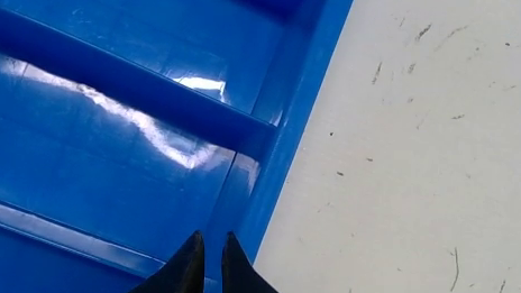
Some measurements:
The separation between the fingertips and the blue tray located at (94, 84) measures 133 millimeters.
